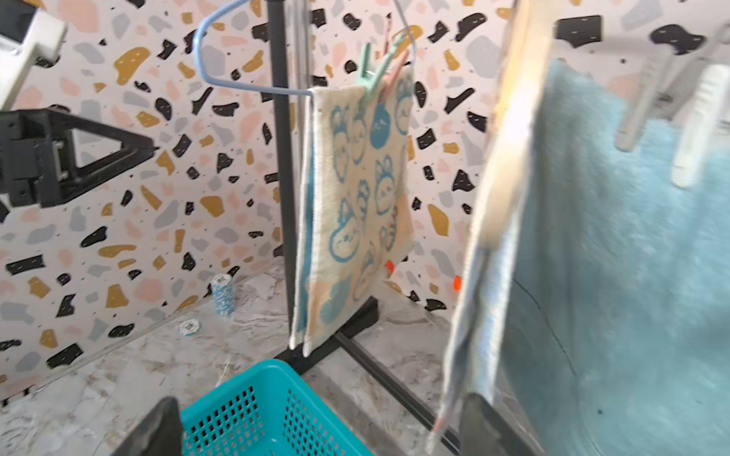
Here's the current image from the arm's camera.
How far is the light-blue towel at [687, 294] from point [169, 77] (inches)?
30.2in
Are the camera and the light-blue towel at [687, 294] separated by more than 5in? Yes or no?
yes
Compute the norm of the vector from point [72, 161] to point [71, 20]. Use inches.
17.5in
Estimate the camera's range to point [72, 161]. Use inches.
11.3in
